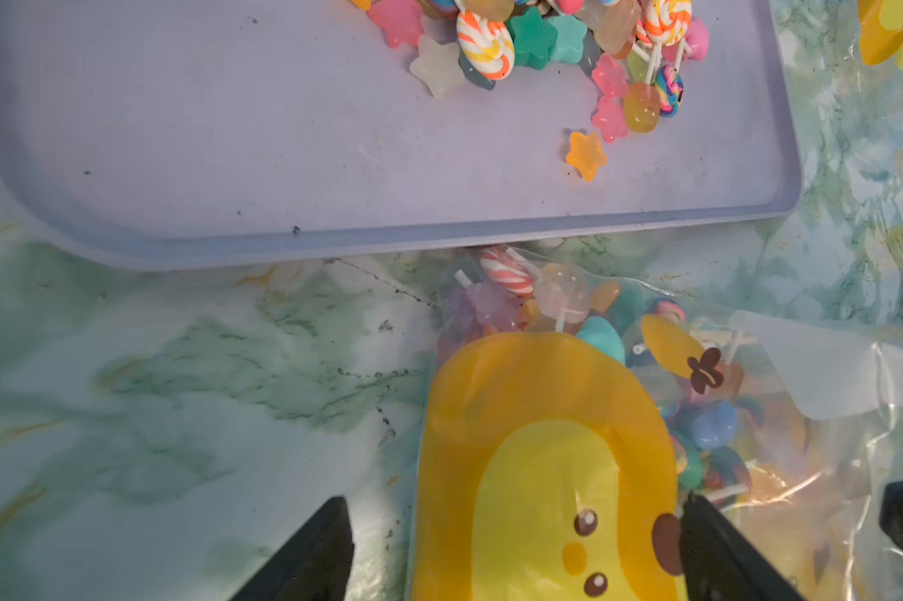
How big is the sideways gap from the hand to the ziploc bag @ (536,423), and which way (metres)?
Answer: right: 0.009
